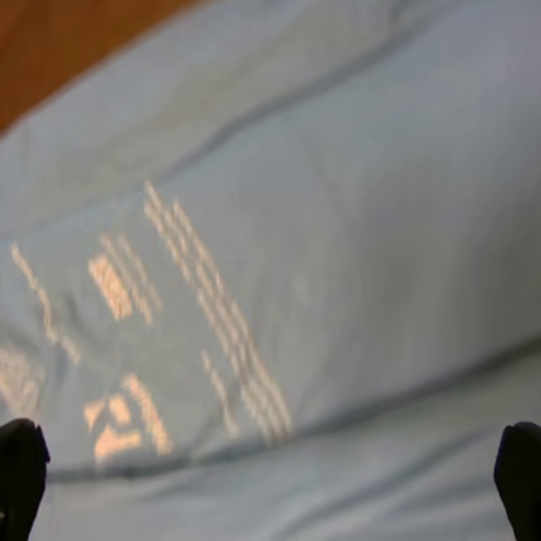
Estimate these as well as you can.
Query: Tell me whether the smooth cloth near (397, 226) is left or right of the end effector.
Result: right
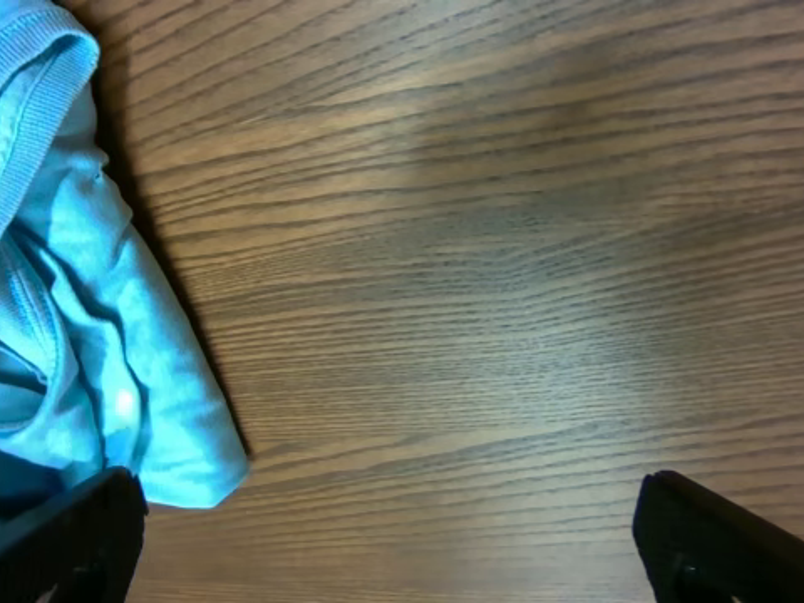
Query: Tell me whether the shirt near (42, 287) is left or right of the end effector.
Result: left
